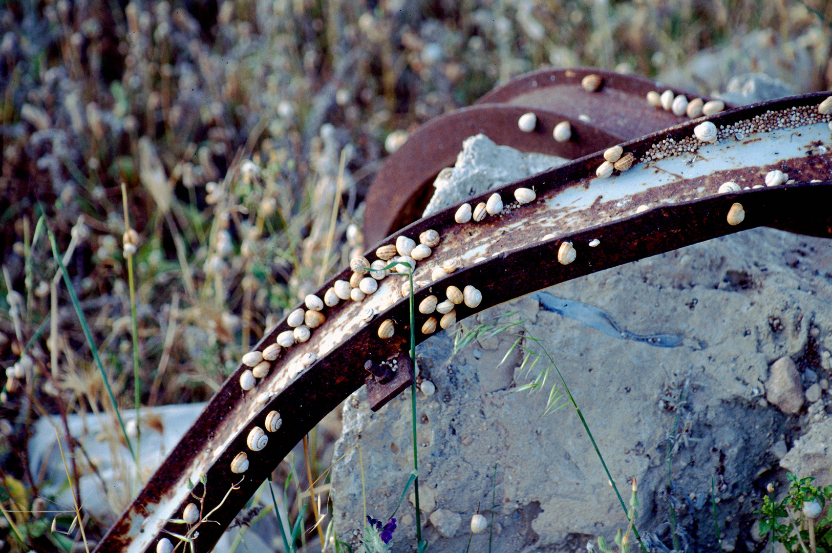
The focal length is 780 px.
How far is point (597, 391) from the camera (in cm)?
69.0
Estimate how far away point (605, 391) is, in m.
0.689
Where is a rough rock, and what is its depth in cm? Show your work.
Pixel: (785, 386)
Endpoints: (781, 358), (789, 414)
Apparent size = √((789 − 781)² + (414 − 358)²) = 57 px
Actual size ≈ 5.0 cm
Distance from the camera = focal length × actual size / apparent size = 780 × 5.0 / 57 = 68.4 cm
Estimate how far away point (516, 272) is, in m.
0.597
